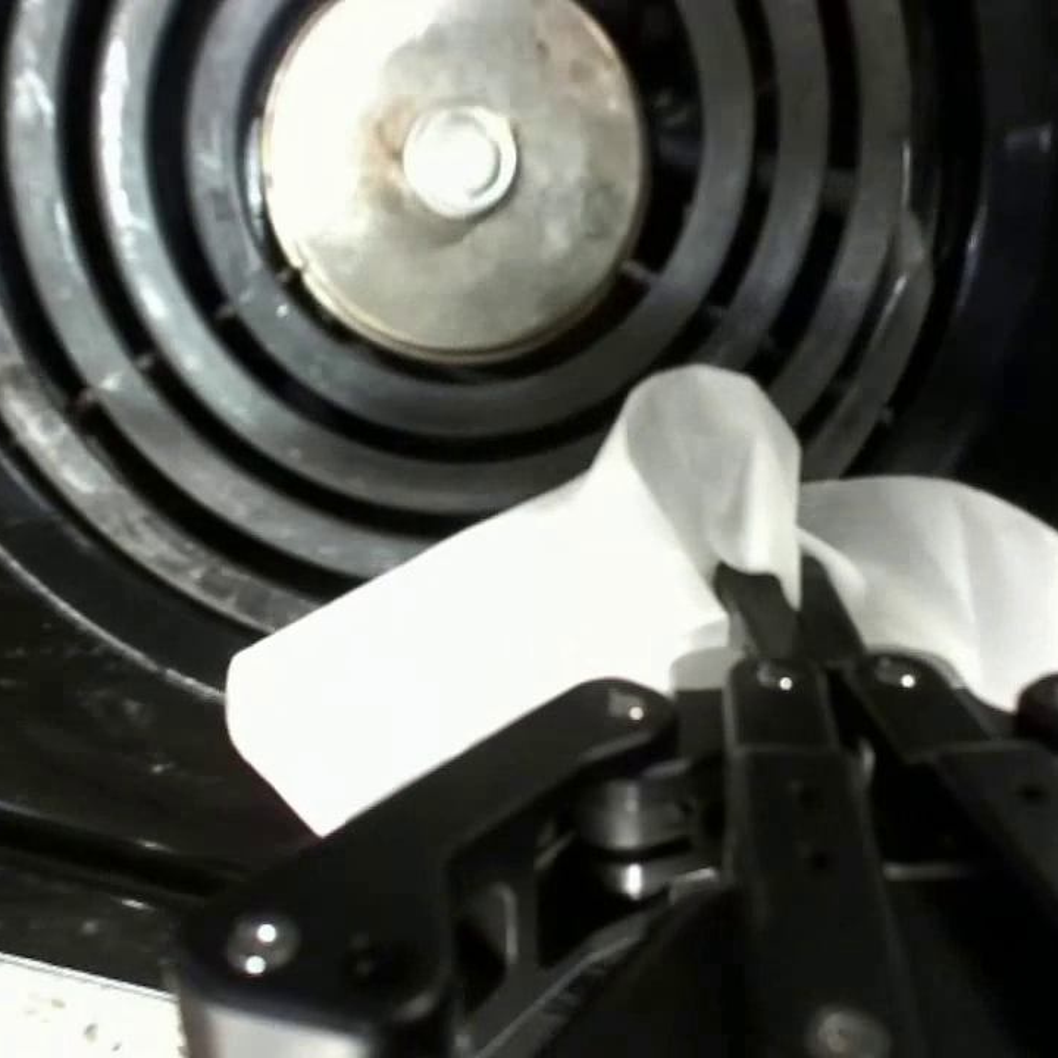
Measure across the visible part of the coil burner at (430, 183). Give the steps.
Physical size ≈ 5.6 cm
Edge pixels: (260, 183), (648, 183)
Size in the image = 648 - 260 = 388 px
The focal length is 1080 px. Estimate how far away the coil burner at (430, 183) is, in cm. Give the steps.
Distance from the camera = focal length * physical size / size in the image = 1080 * 5.6 / 388 = 15.6 cm
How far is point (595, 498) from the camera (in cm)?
16.9
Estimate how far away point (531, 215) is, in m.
0.16
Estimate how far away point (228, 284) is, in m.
0.15
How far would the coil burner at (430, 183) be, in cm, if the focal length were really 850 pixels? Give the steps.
Distance from the camera = focal length * physical size / size in the image = 850 * 5.6 / 388 = 12.3 cm
